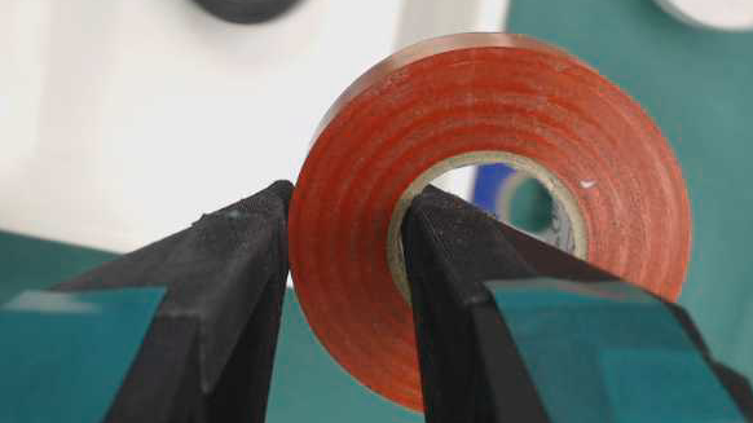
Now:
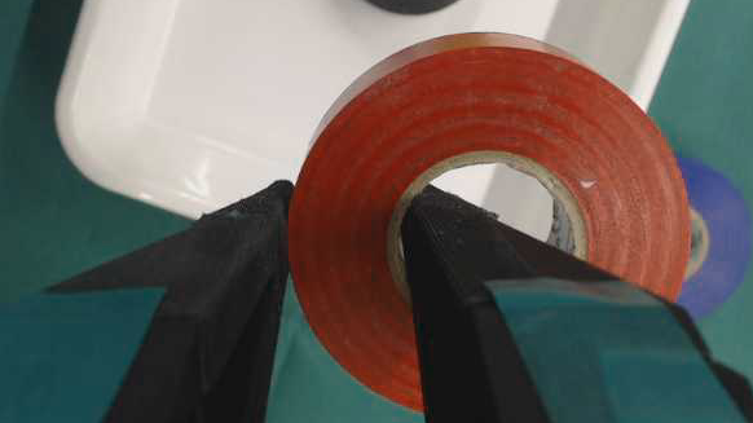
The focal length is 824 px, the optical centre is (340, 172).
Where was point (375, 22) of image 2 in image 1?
[231, 35]
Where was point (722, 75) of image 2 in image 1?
[566, 40]
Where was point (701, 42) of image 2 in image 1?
[541, 11]
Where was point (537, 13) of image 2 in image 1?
[381, 5]
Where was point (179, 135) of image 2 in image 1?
[63, 166]
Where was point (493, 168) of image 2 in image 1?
hidden
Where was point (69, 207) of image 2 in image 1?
out of view
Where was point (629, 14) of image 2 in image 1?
out of view
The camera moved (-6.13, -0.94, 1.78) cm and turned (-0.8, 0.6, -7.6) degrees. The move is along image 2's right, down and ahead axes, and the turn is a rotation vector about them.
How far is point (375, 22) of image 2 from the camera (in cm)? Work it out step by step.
Same point in image 1: (231, 35)
Lens distortion: small
Without the rotation = (231, 35) rotated by (0.8, -0.6, 7.6) degrees = (242, 9)
Parallax in x = 242 - 375 = -133 px
Pixels from centre = 242 - 340 = -98 px
Depth = (focal length * move right - pixels from centre * move ahead) / parallax = (824 * (-6.13) - (-98) * 1.78) / (-133) = (-5051.12 - (-174.44)) / (-133) = -4876.68 / (-133) = 36.7 cm
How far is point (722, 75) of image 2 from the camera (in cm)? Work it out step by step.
Same point in image 1: (566, 40)
Lens distortion: small
Without the rotation = (566, 40) rotated by (0.8, -0.6, 7.6) degrees = (573, 59)
Parallax in x = 573 - 722 = -149 px
Pixels from centre = 573 - 340 = 233 px
Depth = (focal length * move right - pixels from centre * move ahead) / parallax = (824 * (-6.13) - 233 * 1.78) / (-149) = (-5051.12 - 414.74) / (-149) = -5465.86 / (-149) = 36.7 cm
